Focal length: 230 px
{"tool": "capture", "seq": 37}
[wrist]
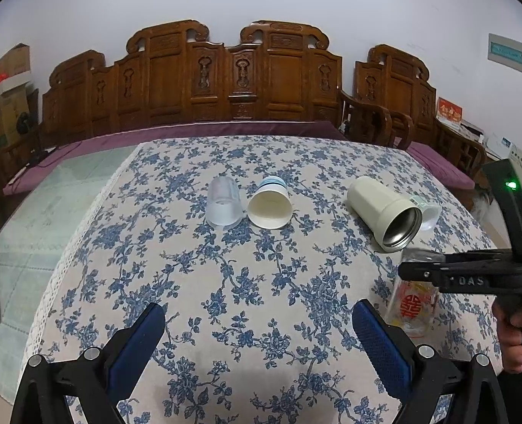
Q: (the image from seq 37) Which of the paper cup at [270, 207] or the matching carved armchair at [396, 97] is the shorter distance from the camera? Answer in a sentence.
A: Of the matching carved armchair at [396, 97] and the paper cup at [270, 207], the one nearer the lens is the paper cup.
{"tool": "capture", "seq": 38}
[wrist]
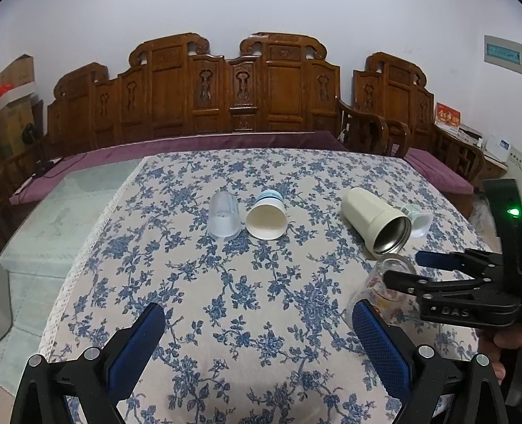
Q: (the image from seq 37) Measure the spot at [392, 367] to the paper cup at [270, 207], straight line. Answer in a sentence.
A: In the real scene, the spot at [392, 367] and the paper cup at [270, 207] are separated by 31.4 cm, point to point.
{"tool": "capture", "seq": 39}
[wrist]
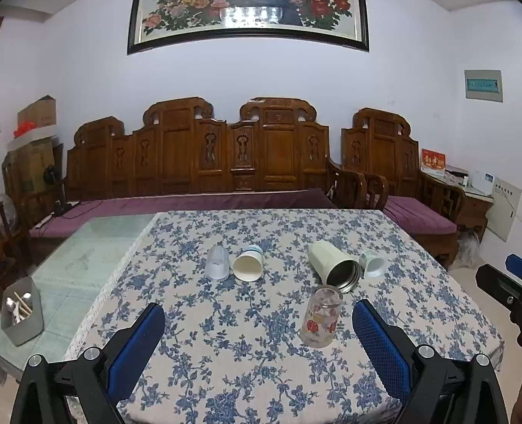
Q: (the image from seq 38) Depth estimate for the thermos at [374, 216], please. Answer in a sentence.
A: The distance from the camera to the thermos at [374, 216] is 35.6 cm.
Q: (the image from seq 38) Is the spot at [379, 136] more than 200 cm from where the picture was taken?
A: No
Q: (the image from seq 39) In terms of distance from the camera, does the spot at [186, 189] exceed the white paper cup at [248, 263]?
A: Yes
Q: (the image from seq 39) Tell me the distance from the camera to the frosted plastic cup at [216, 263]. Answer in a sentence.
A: The picture puts the frosted plastic cup at [216, 263] at a depth of 52.8 cm.
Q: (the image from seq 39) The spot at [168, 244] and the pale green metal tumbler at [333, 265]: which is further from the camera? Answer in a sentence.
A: As for the spot at [168, 244] and the pale green metal tumbler at [333, 265], the farther away is the spot at [168, 244].
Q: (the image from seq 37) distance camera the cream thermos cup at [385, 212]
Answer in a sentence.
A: Along the camera's viewing axis, the cream thermos cup at [385, 212] is 32.3 cm out.
